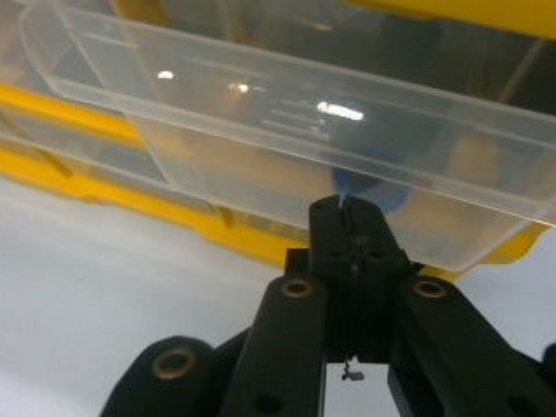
### What's the z-distance of the surface at x=0, y=59 from the camera? No need to be exact. Tell me briefly.
The range from the camera to the surface at x=0, y=59 is 0.18 m.

### How much is the distance from the surface at x=509, y=19 to the surface at x=277, y=197? No need to be exact. Tell me briefly.
The distance of the surface at x=509, y=19 from the surface at x=277, y=197 is about 0.11 m.

### what is distance of the surface at x=509, y=19 to the camera
No need to be exact. Tell me briefly.
Looking through the camera, the surface at x=509, y=19 is about 0.06 m away.

